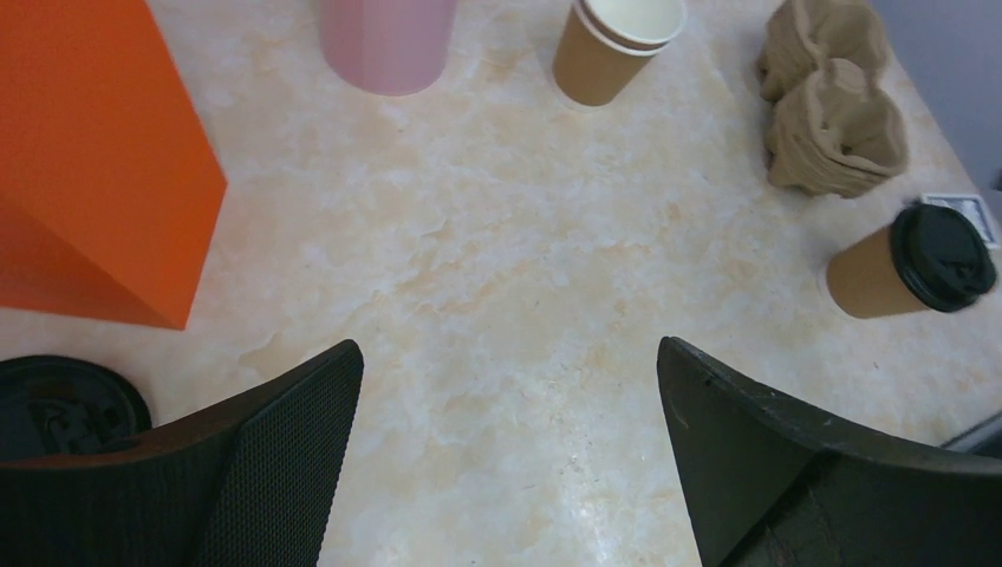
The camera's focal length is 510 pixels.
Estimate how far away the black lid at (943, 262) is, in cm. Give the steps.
Physical size ~ 8.6 cm
Opposite edges: (913, 206), (967, 306)
Size in the image = sqrt((967 - 913)**2 + (306 - 206)**2) = 114 px
Depth = focal length * physical size / size in the image = 510 * 8.6 / 114 = 38.5 cm
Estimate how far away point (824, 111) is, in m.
0.484
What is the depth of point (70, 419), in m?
0.266
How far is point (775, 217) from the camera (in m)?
0.496
